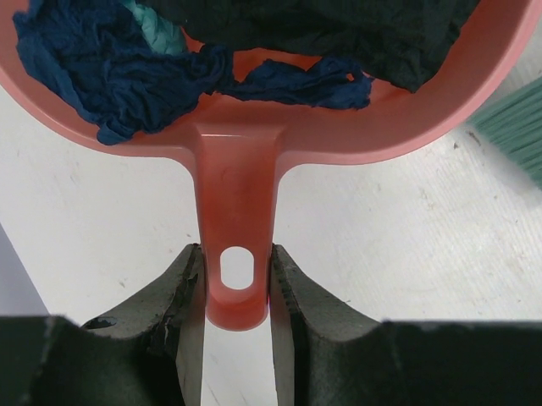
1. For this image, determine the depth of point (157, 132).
roughly 10.8 centimetres
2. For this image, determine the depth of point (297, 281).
roughly 10.1 centimetres
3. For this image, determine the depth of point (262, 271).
roughly 13.1 centimetres
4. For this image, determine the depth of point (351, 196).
roughly 39.6 centimetres
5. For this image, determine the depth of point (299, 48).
roughly 10.2 centimetres
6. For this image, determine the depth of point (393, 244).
roughly 39.3 centimetres
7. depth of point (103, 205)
roughly 48.5 centimetres
